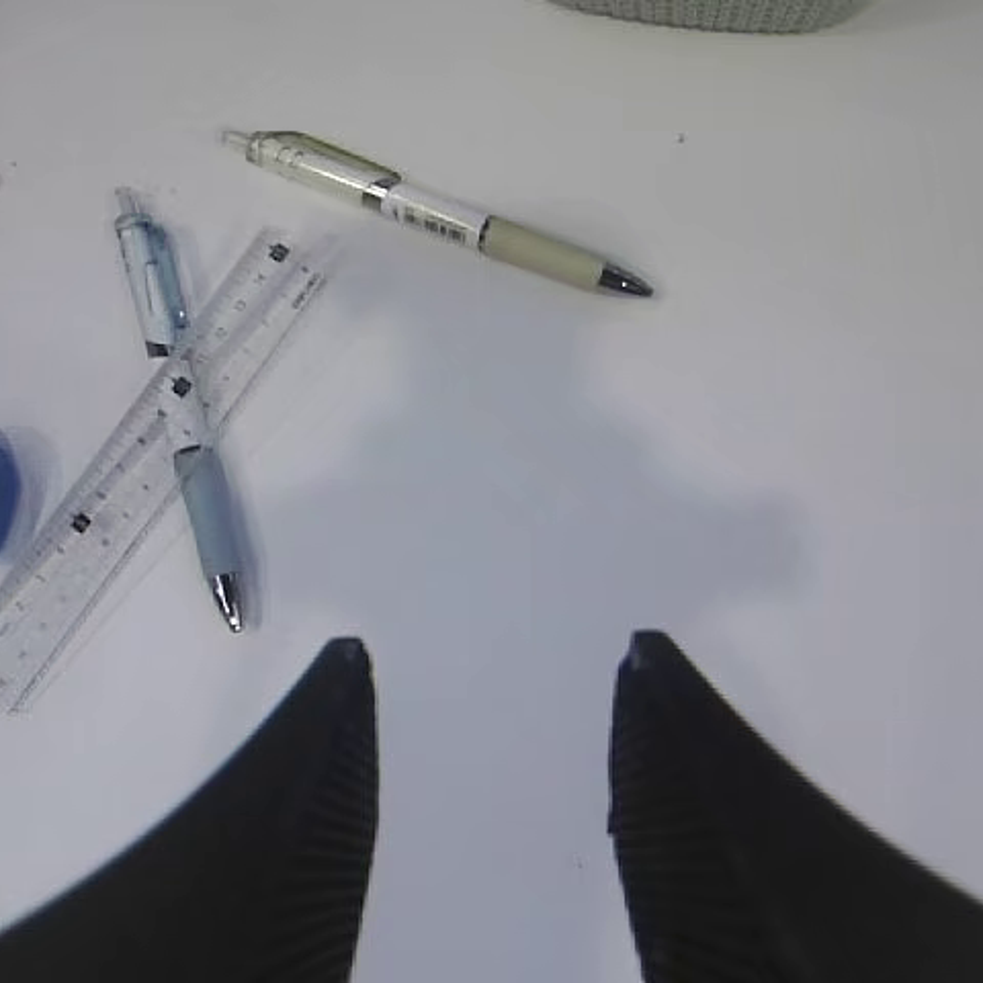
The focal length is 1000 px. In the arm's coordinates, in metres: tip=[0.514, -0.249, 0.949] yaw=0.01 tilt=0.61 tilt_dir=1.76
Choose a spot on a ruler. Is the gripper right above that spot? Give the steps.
Ruler: pixel (21, 633)
Going straight down, the gripper lands at: (543, 640)
Error right in the image ~ -0.152 m
Error up in the image ~ 0.003 m
Image right, in the arm's axes = (cos(yaw), sin(yaw)) = (cos(0.01), sin(0.01)) = (1.000, 0.010)
Image up, in the arm's axes = (-sin(yaw), cos(yaw)) = (-0.010, 1.000)
Move = error right * image right + error up * image up = -0.152 * (1.000, 0.010) + 0.003 * (-0.010, 1.000) = (-0.152, 0.001) m
New position = tip + move = (0.514, -0.249) + (-0.152, 0.001) = (0.362, -0.248) m
Distance to move = sqrt((-0.152)**2 + 0.001**2) = 0.152 m
Lined up (within 0.02 m)? 0.152 >= 0.02, so no
